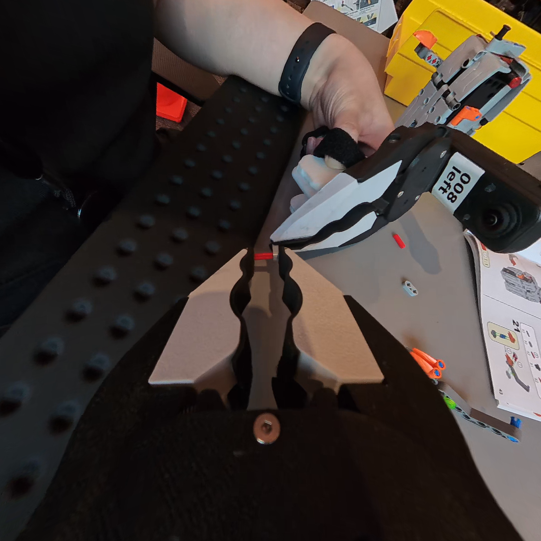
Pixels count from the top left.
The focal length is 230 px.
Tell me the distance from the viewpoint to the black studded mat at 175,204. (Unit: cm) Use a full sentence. The black studded mat at 175,204 has a depth from the camera of 16.6 cm.
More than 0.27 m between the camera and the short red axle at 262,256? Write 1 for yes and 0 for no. 0
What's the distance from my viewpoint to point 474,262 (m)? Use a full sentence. The estimated depth of point 474,262 from the camera is 0.253 m.
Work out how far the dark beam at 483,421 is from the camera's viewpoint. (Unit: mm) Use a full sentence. Looking through the camera, the dark beam at 483,421 is about 166 mm away.
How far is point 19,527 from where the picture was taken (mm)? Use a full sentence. From the lens, point 19,527 is about 88 mm away.
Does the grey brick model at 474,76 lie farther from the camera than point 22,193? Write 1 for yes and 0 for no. 1
